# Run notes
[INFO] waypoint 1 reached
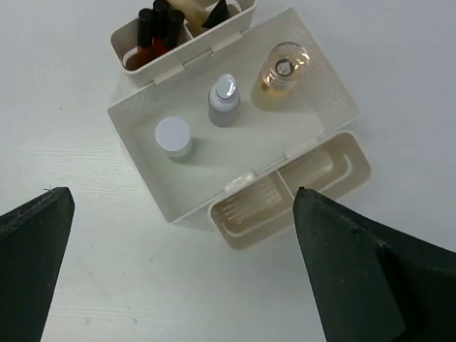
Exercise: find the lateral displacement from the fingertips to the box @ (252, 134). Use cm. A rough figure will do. 8 cm to the right
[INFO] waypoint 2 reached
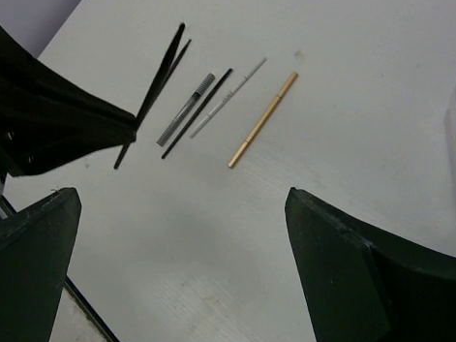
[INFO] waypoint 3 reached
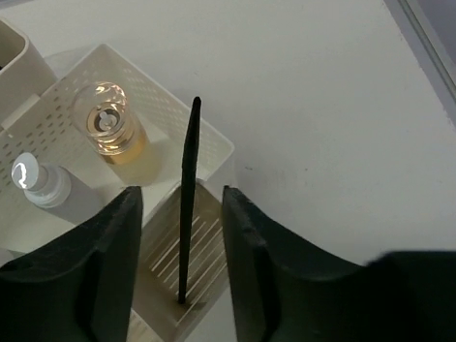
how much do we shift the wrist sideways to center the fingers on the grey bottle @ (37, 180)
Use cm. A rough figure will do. 8 cm to the left
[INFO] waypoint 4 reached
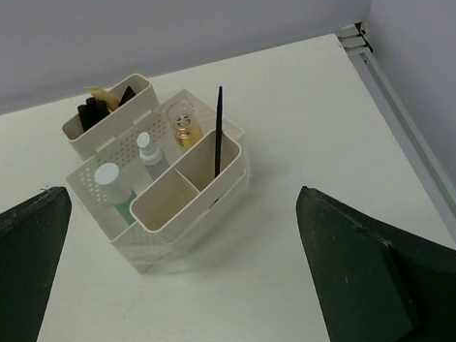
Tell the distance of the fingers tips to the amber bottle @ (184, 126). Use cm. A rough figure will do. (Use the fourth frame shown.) 33 cm
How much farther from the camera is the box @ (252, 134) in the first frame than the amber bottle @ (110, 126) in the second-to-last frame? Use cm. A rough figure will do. 20 cm
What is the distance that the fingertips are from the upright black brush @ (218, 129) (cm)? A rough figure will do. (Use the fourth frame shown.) 25 cm
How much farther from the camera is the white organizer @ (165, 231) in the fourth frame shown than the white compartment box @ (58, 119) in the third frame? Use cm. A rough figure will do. 10 cm
